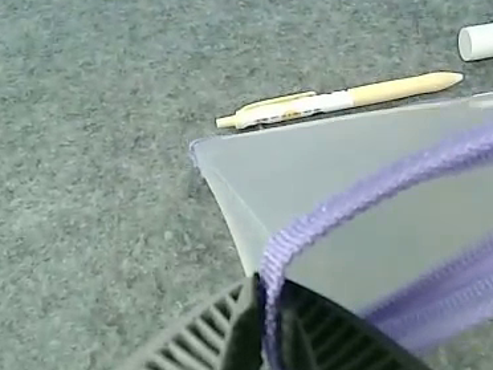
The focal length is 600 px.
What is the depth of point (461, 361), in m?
0.270
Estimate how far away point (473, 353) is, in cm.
27.2
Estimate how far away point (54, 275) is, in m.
0.291
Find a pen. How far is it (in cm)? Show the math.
Location: (290, 106)
Edges: (217, 121), (462, 74)
Span in the image = √((462 - 217)² + (121 - 74)²) = 249 px
True span ≈ 14.5 cm
Depth = focal length · true span / span in the image = 600 · 14.5 / 249 = 34.9 cm
